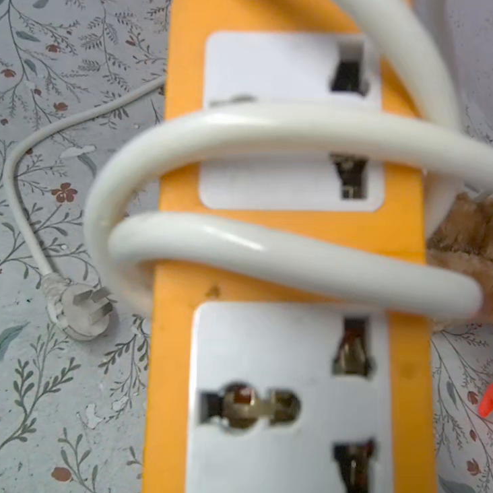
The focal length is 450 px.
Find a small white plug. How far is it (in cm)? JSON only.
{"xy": [79, 306], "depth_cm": 29.0}
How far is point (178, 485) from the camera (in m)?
0.074
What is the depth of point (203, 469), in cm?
7.5
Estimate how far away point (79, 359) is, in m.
0.305
